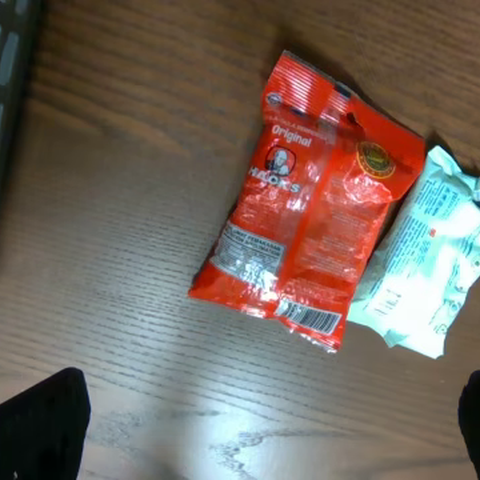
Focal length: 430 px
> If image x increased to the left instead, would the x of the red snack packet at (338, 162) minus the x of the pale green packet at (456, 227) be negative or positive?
Positive.
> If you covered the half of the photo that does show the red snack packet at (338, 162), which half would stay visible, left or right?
Left.
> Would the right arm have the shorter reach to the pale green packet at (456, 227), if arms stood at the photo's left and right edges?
Yes.
